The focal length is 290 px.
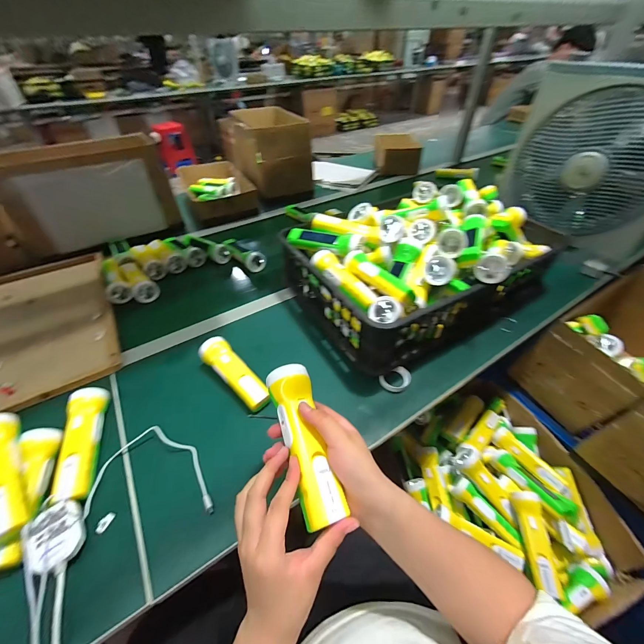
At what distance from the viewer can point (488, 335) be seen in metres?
0.665

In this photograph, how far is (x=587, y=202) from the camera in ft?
2.592

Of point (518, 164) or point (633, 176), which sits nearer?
point (633, 176)

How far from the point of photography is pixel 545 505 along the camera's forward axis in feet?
1.988

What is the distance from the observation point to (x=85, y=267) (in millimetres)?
845

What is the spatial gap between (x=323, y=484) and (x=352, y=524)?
0.139 ft

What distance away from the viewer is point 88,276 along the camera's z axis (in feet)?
2.752

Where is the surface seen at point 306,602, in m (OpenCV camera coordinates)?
(-0.014, 0.248, 0.257)

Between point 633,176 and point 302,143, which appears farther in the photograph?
point 302,143

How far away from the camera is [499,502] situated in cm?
63.2

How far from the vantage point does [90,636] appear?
33.1cm

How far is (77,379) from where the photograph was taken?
551mm

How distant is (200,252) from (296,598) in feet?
2.701

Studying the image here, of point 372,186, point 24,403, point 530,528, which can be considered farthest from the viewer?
point 372,186

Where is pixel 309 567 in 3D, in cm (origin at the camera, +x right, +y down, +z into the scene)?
(-1.1, 21.9, 26.0)

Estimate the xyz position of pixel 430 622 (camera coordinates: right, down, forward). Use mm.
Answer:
(127, 350, 339)

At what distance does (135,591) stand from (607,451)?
87.7cm

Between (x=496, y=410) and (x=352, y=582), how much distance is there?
24.05 inches

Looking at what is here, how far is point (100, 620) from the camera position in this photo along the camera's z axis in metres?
0.341

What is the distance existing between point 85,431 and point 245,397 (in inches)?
9.66

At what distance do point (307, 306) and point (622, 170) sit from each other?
828 mm

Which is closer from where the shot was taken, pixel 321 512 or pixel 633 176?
pixel 321 512

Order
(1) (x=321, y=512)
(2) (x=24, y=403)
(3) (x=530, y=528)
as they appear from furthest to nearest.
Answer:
1. (3) (x=530, y=528)
2. (2) (x=24, y=403)
3. (1) (x=321, y=512)
